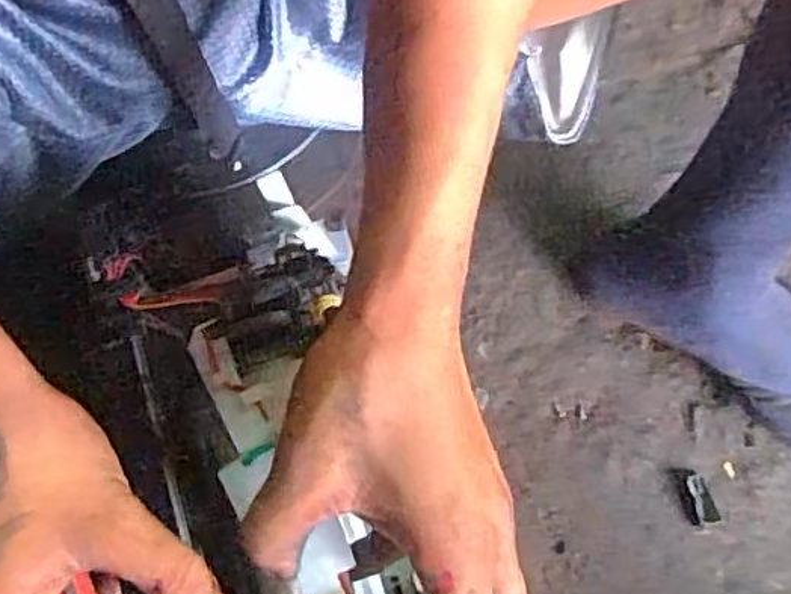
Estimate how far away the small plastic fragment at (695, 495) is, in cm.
61.9
